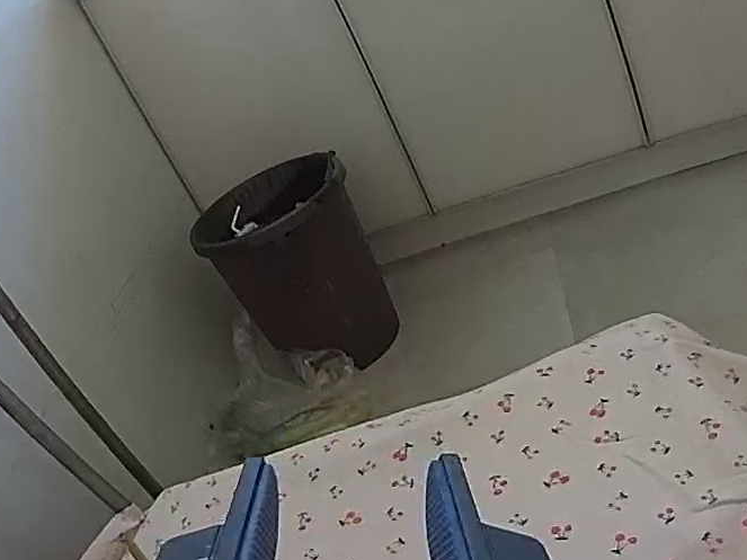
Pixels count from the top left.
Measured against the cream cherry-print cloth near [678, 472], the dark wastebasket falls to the left in the image.
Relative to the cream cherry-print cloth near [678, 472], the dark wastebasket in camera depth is farther.
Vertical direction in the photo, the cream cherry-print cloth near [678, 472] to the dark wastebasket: up.
